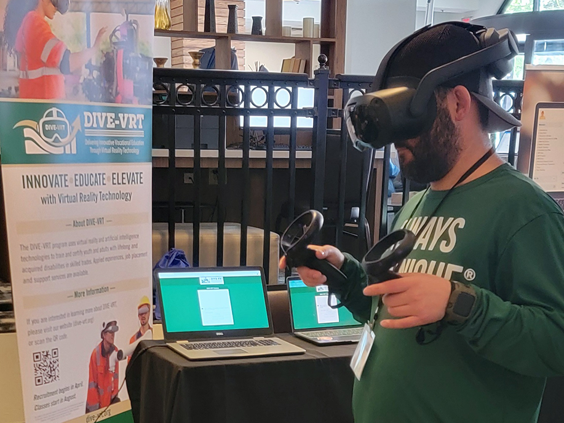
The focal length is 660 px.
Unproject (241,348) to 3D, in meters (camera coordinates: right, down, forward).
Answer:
(-0.13, 0.44, 2.13)

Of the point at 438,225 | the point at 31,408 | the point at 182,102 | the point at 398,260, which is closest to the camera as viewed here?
the point at 398,260

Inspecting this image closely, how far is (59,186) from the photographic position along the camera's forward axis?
6.66ft

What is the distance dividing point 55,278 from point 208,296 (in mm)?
533

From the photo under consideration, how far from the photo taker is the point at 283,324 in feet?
8.39

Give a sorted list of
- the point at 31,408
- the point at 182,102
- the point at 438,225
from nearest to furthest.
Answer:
the point at 438,225 → the point at 31,408 → the point at 182,102

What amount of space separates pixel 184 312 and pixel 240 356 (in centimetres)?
33

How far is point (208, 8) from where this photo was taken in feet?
18.9

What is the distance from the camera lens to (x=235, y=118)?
563 cm

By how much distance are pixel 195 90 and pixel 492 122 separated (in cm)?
175

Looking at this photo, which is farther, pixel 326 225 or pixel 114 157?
pixel 326 225

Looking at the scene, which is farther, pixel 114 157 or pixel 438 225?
pixel 114 157

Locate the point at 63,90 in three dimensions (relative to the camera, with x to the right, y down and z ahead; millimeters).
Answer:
(-674, -372, 2026)

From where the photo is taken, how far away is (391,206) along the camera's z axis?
19.2ft

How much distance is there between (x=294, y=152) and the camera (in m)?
2.93

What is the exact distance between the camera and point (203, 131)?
504cm

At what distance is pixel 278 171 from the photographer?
168 inches

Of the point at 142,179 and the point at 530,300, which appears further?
the point at 142,179

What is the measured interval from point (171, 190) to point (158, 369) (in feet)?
3.12

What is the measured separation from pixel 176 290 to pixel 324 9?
15.9 ft

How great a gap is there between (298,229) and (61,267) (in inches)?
42.5

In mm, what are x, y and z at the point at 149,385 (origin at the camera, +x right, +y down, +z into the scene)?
(-427, 561, 2114)

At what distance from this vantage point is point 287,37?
6.22 metres
